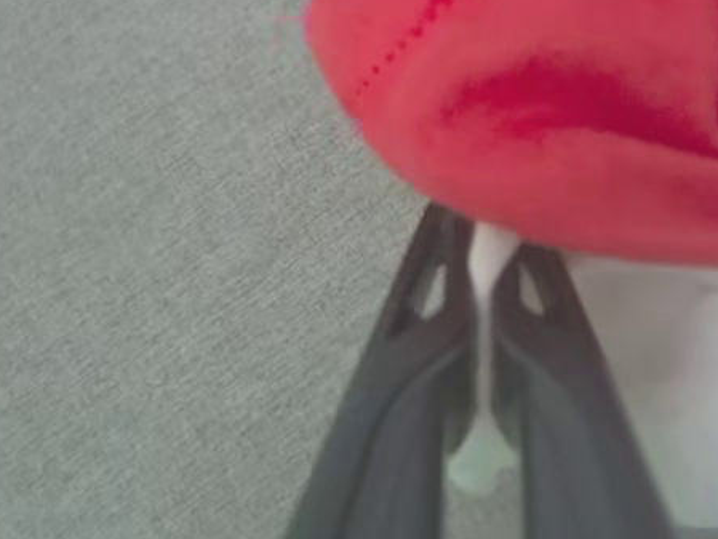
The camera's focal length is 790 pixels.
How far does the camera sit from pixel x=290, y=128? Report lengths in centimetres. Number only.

21.6

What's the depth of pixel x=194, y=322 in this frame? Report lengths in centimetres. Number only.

21.5

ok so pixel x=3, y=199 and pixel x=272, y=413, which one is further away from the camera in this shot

pixel x=3, y=199

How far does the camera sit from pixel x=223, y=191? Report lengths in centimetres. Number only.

22.0

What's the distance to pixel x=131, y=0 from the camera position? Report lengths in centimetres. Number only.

25.2

